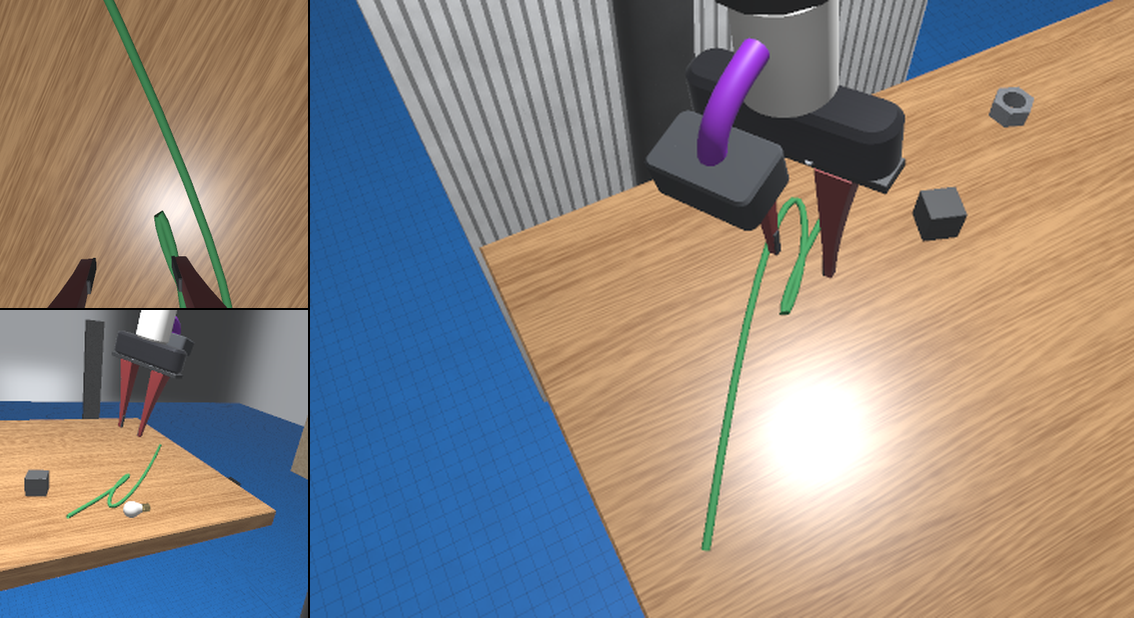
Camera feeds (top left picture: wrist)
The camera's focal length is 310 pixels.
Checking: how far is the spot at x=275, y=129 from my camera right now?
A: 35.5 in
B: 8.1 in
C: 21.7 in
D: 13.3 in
B: 8.1 in
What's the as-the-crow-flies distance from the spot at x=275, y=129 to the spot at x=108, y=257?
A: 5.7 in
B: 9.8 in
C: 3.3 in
A: 5.7 in
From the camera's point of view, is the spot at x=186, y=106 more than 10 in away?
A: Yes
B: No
B: No
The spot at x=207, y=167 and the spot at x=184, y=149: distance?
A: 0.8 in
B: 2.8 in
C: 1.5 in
A: 0.8 in
